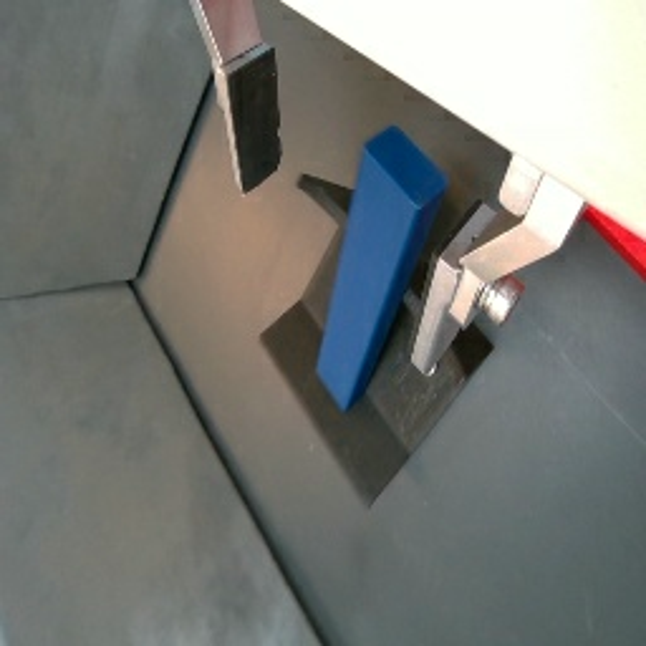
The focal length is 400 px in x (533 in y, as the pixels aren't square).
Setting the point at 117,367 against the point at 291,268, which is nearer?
the point at 291,268

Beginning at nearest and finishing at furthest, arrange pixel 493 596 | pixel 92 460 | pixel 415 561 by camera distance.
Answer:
pixel 493 596 < pixel 415 561 < pixel 92 460

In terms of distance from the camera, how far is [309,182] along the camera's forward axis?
0.221 m

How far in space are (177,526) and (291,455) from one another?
0.116 m

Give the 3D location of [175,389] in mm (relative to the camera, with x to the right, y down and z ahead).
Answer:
(-141, 51, 395)

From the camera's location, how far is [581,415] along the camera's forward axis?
0.219 meters

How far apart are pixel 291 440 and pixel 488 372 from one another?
164 mm

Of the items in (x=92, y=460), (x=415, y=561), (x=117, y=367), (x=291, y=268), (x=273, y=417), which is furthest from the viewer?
(x=117, y=367)

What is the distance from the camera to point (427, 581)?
27.5cm

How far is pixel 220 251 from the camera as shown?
36.1cm

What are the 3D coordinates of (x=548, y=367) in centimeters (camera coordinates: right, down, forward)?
(13.5, 1.9, 22.6)

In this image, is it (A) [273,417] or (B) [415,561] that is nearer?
(B) [415,561]

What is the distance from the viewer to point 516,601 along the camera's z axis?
0.245 meters

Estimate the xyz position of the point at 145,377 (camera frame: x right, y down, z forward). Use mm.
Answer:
(-174, 42, 400)

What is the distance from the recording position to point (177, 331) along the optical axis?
1.324 ft

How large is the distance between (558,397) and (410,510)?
0.114 m

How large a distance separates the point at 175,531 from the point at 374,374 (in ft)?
0.698

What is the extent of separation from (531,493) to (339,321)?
140 mm

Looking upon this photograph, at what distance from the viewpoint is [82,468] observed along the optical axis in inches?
14.51

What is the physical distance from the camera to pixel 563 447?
0.224 meters

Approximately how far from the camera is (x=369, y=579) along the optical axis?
0.301 meters

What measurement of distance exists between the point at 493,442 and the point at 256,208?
22.6 cm
